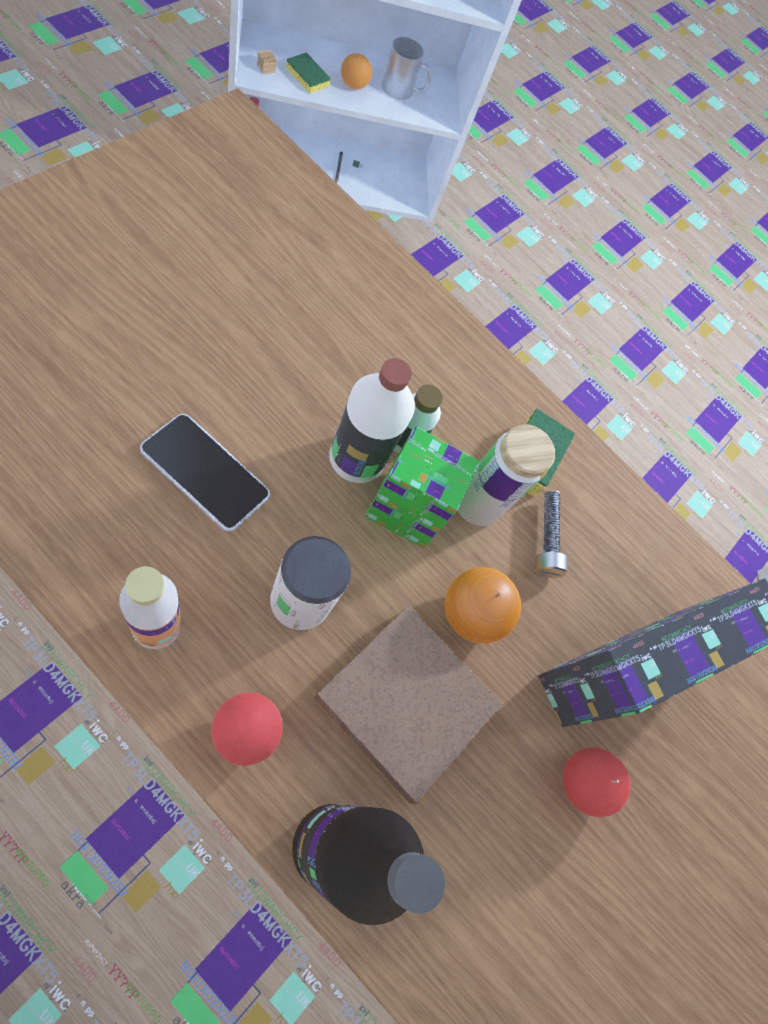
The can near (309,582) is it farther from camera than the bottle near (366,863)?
Yes
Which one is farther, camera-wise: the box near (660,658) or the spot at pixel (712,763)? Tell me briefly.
The spot at pixel (712,763).
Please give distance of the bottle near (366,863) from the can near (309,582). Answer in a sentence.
That's roughly 25.0 cm.
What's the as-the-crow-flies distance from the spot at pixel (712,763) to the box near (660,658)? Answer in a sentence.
It's about 23.6 cm.
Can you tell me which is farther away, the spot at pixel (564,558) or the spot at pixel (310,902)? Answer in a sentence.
The spot at pixel (564,558) is further away.
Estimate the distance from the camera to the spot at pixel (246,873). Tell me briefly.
Looks like 125.3 cm.
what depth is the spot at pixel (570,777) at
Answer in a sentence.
The camera is 70.4 cm from the spot at pixel (570,777).
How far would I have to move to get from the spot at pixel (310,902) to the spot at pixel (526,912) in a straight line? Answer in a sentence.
It comes to 21.8 cm.
